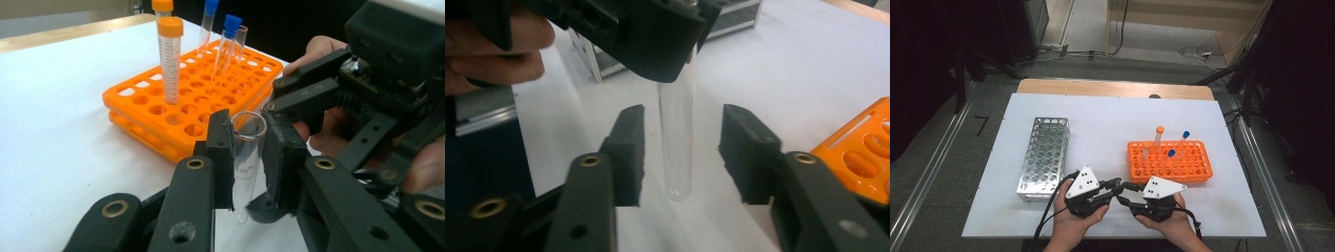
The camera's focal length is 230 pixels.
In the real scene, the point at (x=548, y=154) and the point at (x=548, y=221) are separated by 0.150 m, point to point.
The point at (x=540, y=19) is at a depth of 0.128 m.
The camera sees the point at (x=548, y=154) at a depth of 0.198 m.
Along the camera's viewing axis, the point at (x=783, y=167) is 0.071 m out.
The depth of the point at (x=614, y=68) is 0.258 m.
